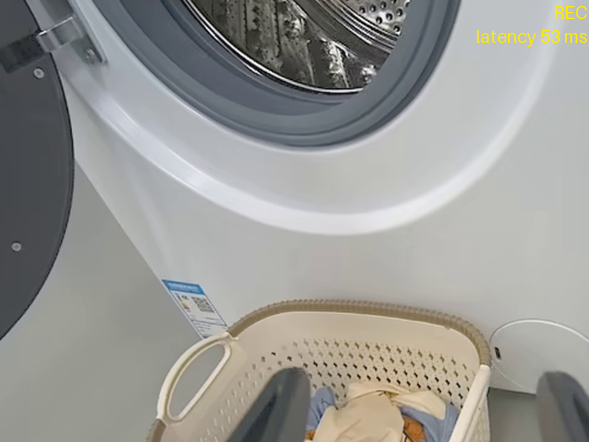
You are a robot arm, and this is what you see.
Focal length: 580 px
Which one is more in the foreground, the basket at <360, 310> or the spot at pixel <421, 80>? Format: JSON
{"estimate": "spot at pixel <421, 80>"}
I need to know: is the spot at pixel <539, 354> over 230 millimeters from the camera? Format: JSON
{"estimate": true}
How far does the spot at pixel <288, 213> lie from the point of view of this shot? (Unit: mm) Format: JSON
{"estimate_mm": 536}
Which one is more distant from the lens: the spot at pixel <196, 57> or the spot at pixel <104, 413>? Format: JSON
{"estimate": "spot at pixel <104, 413>"}
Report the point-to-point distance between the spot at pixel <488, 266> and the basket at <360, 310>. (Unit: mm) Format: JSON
{"estimate_mm": 144}
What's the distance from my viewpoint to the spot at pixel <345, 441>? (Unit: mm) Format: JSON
{"estimate_mm": 460}
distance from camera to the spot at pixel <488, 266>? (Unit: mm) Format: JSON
{"estimate_mm": 432}
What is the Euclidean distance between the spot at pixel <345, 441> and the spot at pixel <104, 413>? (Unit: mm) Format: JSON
{"estimate_mm": 400}
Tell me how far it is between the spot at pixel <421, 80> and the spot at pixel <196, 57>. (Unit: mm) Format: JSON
{"estimate_mm": 216}
